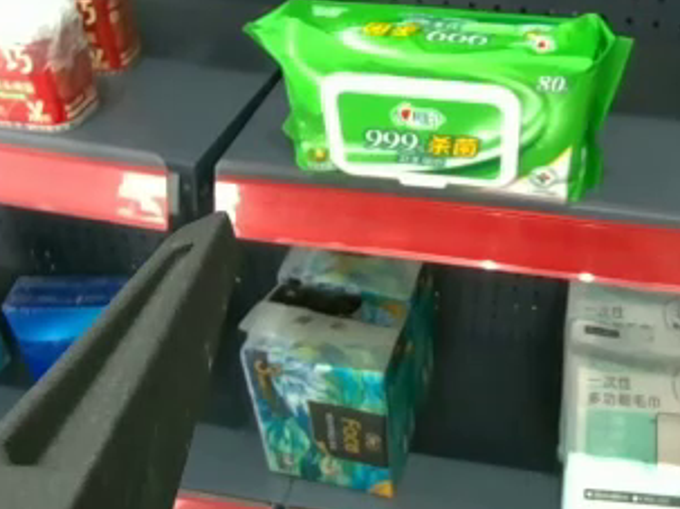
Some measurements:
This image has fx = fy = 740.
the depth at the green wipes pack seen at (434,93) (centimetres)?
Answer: 40.9
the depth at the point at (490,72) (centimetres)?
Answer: 39.9
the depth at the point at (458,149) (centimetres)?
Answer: 42.9
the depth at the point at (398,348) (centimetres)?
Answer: 64.8
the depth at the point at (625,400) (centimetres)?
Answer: 68.7
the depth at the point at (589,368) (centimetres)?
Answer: 70.6
